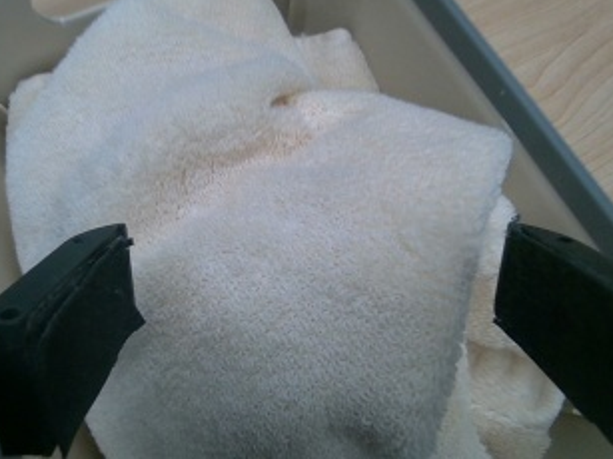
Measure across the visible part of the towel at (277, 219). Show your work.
Real size ≈ 16.6 cm
Endpoints: (12, 219), (508, 219)
Apparent size = 508 − 12 = 496 px
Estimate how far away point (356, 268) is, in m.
0.10
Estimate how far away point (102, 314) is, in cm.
7.8
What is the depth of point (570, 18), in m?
0.27
